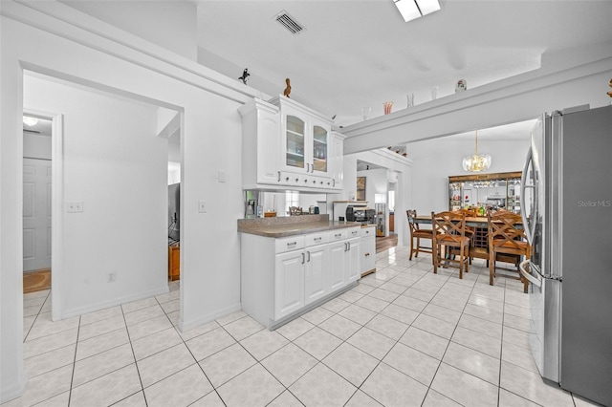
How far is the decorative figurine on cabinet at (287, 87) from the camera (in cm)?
287.9
